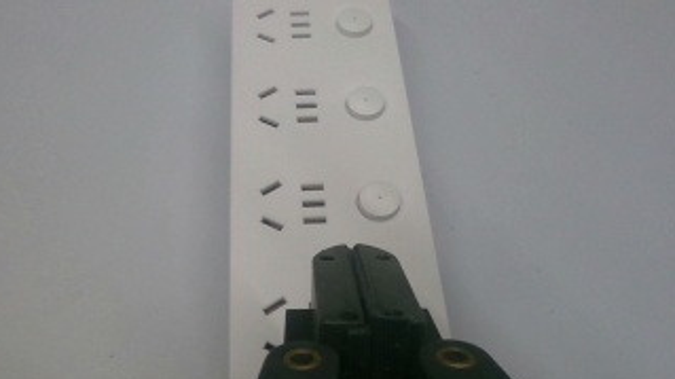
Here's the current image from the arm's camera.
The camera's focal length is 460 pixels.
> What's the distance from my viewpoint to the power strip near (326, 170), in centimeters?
I'd say 15.9 cm.
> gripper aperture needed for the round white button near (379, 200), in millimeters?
14 mm, roughly.
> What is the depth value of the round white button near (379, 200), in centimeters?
15.4 cm or so.
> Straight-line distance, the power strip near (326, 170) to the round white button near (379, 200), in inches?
Roughly 0.8 in in a straight line.
